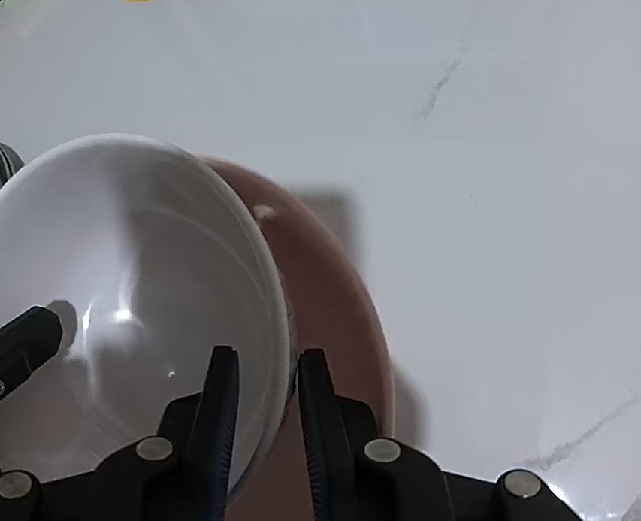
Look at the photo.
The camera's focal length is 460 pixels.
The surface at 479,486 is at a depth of 75 mm.
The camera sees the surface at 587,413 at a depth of 159 mm.
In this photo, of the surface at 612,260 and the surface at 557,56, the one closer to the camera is the surface at 612,260.
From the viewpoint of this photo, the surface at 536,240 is 183 mm away.
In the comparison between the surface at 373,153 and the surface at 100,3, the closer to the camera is the surface at 373,153.
